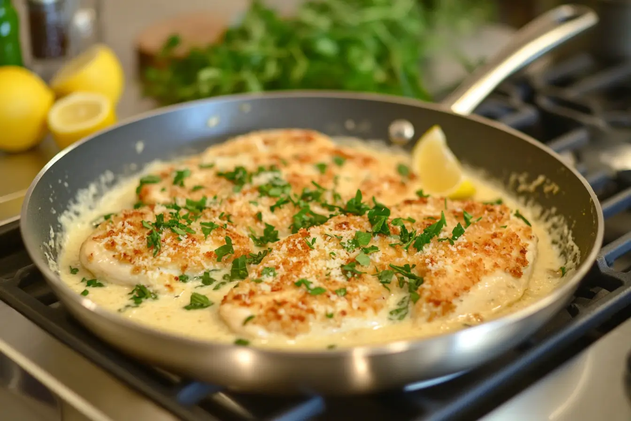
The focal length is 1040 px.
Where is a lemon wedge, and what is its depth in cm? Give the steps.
Position in the image: (440, 167)
Opposite edges: (421, 136), (459, 198)
Apparent size = sqrt((459 - 421)**2 + (198 - 136)**2) = 73 px
Physical size ~ 4.5 cm
Distance = focal length * physical size / apparent size = 1040 * 4.5 / 73 = 64.1 cm
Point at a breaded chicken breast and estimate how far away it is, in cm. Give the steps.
Position in the image: (386, 270)
Opposite edges: (222, 303), (535, 240)
Apparent size = sqrt((535 - 222)**2 + (303 - 240)**2) = 319 px
Physical size ~ 16.2 cm
Distance = focal length * physical size / apparent size = 1040 * 16.2 / 319 = 52.8 cm
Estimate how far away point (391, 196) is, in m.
0.627
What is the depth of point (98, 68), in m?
0.702
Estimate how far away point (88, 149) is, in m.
0.614
